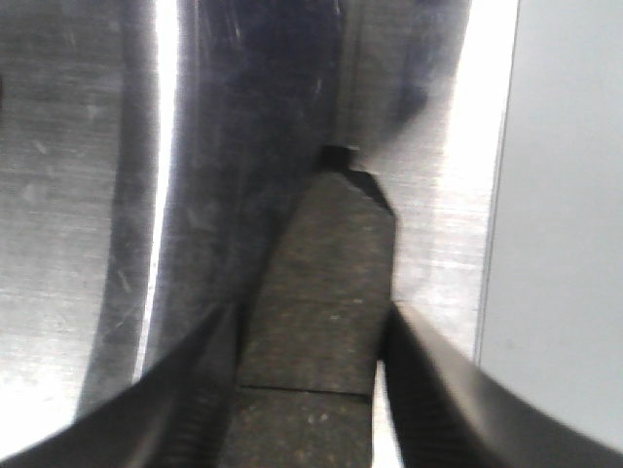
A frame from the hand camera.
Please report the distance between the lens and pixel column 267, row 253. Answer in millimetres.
It's 142mm away.
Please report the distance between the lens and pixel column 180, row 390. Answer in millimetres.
It's 77mm away.
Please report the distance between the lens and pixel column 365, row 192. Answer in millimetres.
It's 117mm away.
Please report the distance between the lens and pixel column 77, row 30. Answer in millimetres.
It's 129mm away.
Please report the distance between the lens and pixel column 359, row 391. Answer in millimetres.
It's 109mm away.
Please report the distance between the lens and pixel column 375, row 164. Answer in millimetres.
It's 131mm away.
